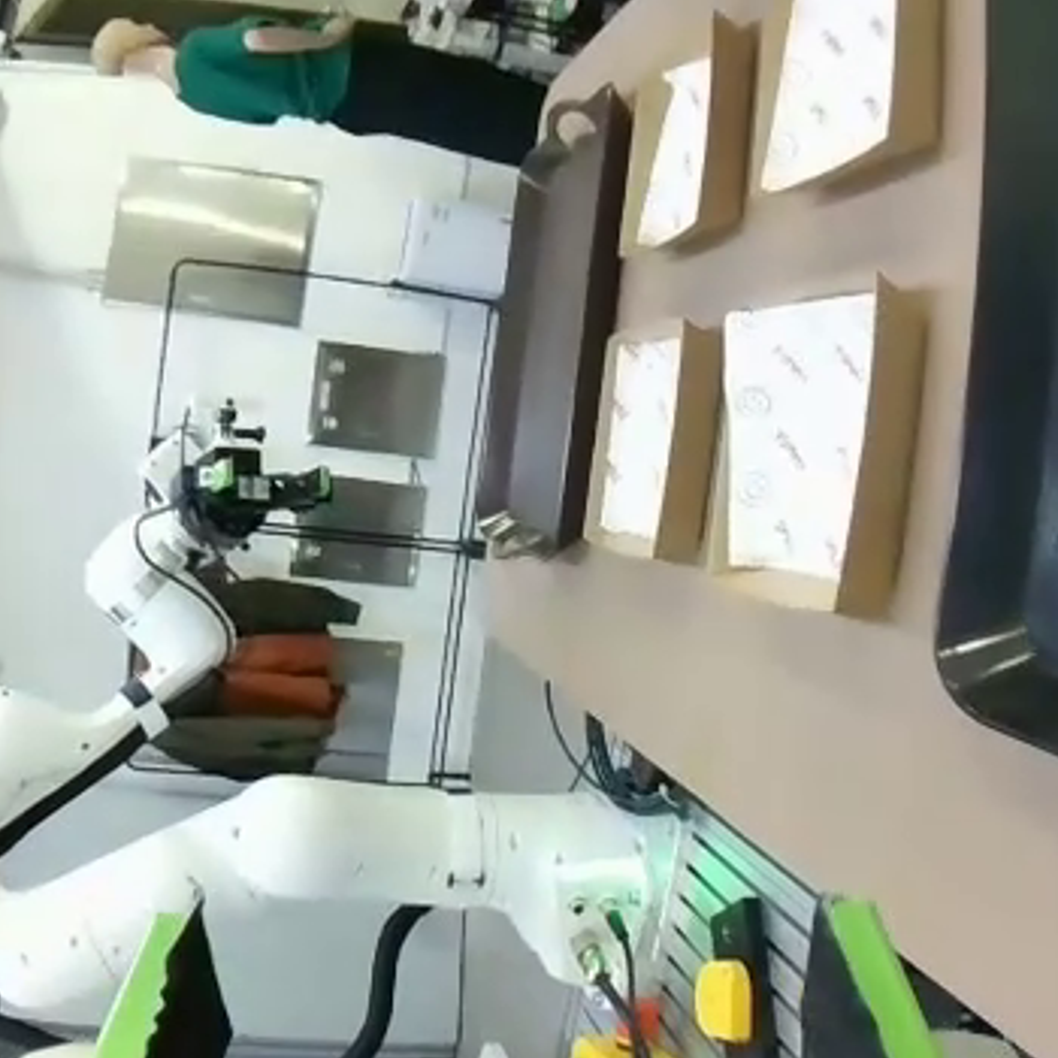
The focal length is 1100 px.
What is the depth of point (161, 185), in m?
4.105
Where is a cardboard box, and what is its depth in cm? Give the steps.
Pixel: (823, 373)
Edges: (802, 604), (827, 297)
Size in pixels = sqrt((827 - 802)^2 + (604 - 297)^2) = 308 px
Physical size: about 14.3 cm
Distance from the camera = focal length * physical size / size in pixels = 1100 * 14.3 / 308 = 51.1 cm
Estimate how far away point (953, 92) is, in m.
0.409
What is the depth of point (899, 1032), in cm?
10.5
